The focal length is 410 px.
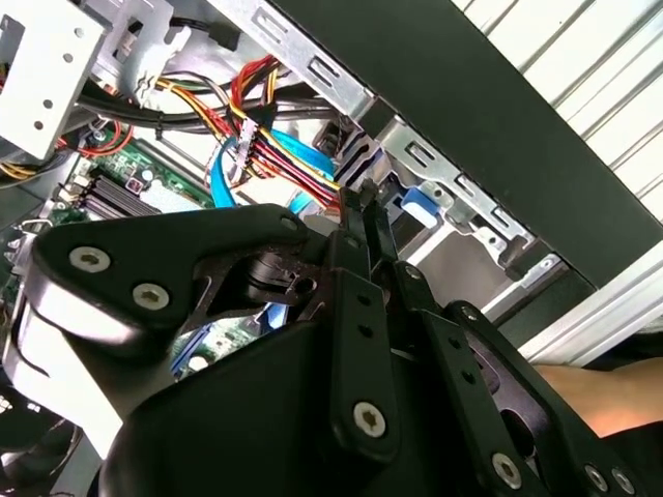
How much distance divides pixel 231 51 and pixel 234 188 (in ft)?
0.33

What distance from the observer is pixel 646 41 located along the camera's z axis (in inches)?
11.41

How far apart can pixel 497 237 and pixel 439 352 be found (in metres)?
0.11

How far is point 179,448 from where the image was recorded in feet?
0.18

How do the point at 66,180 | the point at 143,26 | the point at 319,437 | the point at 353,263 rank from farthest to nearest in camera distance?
the point at 66,180
the point at 143,26
the point at 353,263
the point at 319,437

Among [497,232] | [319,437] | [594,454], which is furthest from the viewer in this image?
[497,232]

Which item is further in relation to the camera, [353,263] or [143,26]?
[143,26]

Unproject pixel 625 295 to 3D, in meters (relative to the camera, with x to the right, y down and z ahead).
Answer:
(0.288, 0.048, 0.395)

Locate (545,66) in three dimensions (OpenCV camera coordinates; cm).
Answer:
(15.9, -13.3, 29.9)

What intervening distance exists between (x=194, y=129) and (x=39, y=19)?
13.1 centimetres

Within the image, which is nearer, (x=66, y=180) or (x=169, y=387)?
(x=169, y=387)

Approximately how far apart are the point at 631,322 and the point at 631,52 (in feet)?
0.86

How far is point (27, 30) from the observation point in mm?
139

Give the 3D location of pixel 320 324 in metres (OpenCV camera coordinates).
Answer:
(-0.002, 0.017, 0.090)

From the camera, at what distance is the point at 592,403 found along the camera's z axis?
417 millimetres

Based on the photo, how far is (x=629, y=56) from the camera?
29.5cm

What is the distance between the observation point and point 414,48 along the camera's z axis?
0.14 metres

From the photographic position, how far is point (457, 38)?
0.437 feet

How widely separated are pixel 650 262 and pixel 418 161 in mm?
346

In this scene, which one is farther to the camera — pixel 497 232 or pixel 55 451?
pixel 55 451

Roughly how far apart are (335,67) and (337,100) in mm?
11

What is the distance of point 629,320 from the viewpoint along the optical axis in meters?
0.41

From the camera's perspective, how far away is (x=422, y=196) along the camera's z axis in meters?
0.18
